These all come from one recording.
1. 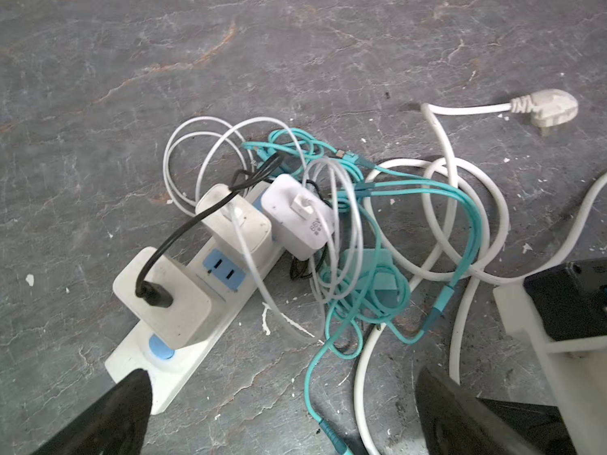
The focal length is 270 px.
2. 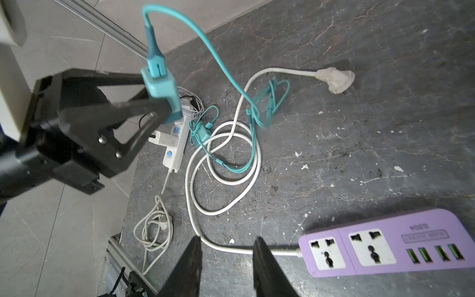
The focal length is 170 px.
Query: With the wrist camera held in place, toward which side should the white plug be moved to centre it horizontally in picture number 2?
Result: left
